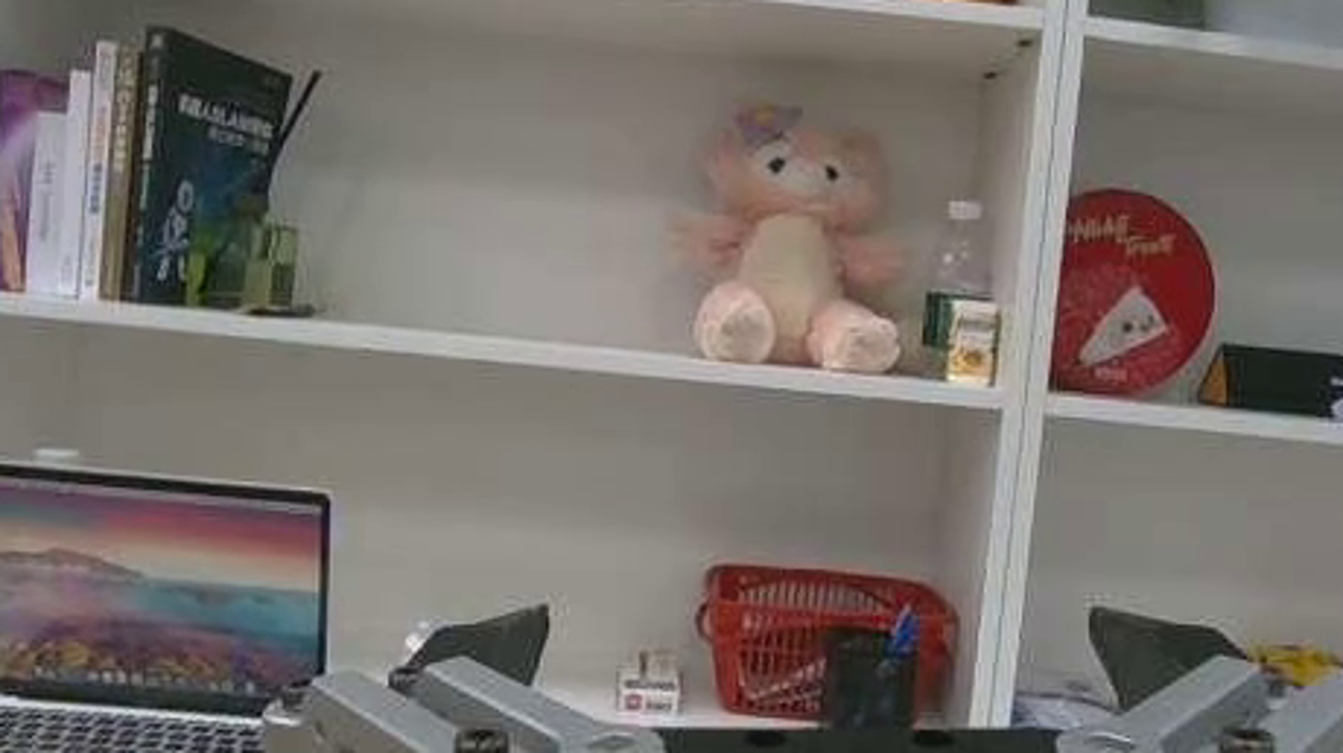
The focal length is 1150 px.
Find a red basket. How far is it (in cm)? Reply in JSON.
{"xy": [763, 620], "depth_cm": 109.7}
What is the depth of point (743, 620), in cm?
109.9
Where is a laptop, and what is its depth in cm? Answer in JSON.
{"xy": [141, 608], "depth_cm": 93.1}
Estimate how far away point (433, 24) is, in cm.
121.0
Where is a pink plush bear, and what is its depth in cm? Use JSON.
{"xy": [801, 191], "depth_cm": 115.0}
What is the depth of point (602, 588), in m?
1.270
